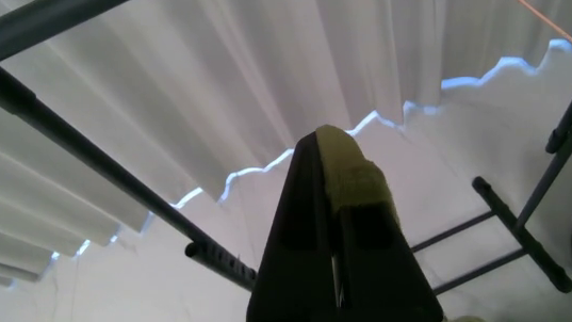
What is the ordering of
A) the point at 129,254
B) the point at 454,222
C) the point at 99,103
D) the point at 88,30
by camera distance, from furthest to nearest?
the point at 129,254 → the point at 454,222 → the point at 99,103 → the point at 88,30

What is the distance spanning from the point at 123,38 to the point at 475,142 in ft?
4.029

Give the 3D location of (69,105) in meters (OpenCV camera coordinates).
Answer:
(-0.617, -0.160, 0.984)

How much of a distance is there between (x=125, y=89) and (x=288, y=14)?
0.517 metres

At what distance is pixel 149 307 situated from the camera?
4.314 ft

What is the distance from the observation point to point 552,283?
3.208 feet

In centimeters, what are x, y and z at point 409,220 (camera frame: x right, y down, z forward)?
(43.1, 20.5, 119.9)

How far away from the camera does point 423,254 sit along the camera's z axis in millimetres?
1124

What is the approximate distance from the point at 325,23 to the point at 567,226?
3.151 feet

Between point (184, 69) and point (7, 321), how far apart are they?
135.2 centimetres

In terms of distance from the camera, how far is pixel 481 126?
4.286 feet

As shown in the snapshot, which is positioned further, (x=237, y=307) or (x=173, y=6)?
(x=237, y=307)

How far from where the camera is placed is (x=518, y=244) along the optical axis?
3.454ft

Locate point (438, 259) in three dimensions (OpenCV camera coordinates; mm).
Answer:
(489, 316, 1105)

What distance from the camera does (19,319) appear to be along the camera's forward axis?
1460 millimetres

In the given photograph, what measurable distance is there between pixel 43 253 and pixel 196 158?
836 mm

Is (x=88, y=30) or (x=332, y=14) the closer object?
(x=88, y=30)

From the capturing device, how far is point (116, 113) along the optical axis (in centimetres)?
104.4

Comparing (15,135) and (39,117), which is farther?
(15,135)

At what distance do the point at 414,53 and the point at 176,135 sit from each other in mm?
891

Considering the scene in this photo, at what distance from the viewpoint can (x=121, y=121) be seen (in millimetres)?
1075

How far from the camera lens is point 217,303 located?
124.5 centimetres

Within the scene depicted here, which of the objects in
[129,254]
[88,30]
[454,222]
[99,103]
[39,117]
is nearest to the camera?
[39,117]
